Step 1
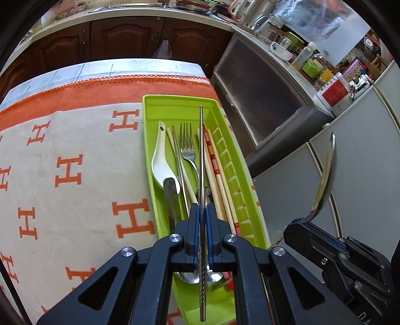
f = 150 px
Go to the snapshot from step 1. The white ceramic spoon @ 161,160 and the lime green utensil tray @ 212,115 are 4.5 in apart.
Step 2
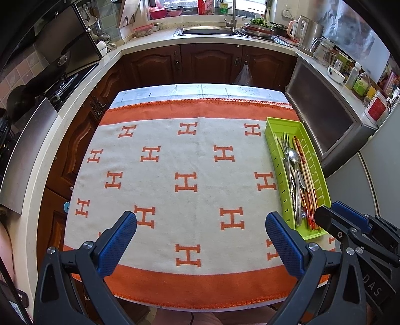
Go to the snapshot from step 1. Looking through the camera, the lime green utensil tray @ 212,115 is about 9.5 in away.
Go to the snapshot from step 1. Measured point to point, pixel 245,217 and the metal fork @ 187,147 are 5.0 in apart.
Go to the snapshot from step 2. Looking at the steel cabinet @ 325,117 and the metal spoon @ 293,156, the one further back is the steel cabinet.
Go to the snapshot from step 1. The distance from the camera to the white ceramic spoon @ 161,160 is 7.7 in.
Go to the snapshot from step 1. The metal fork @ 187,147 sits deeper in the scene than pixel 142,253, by 6.1 in.
